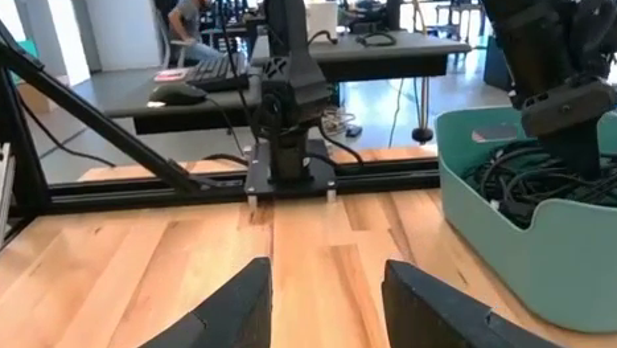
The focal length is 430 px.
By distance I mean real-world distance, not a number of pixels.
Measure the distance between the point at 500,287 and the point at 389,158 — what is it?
322 millimetres

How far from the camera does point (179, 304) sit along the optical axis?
0.38m

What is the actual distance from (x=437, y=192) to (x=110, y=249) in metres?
0.41

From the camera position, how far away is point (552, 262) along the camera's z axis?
1.030ft

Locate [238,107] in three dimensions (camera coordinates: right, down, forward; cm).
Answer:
(-13.7, -12.7, 84.2)

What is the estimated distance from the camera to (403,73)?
3.011 feet

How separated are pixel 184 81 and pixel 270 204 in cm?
49.9

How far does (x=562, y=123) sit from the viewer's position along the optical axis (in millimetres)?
330

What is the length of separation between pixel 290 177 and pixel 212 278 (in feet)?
0.65

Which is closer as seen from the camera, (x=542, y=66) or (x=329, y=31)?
(x=542, y=66)

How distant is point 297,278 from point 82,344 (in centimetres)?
19.6

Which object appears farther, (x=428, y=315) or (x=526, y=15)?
(x=526, y=15)

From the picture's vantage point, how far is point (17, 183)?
543 mm

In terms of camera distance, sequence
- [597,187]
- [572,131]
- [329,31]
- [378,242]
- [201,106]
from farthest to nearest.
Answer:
[329,31] → [201,106] → [378,242] → [597,187] → [572,131]

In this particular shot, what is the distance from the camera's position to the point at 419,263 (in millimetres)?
429

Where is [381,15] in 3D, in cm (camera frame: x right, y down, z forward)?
(19.6, -43.0, 120.8)

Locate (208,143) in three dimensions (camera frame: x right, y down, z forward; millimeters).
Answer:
(-194, -58, 829)

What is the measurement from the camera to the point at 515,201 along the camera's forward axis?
1.364 feet

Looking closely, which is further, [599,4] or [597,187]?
[597,187]

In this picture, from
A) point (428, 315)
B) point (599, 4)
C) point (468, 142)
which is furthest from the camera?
point (468, 142)

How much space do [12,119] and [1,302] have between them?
23.9cm

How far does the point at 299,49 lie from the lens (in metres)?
0.52

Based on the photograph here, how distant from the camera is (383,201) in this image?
21.96 inches
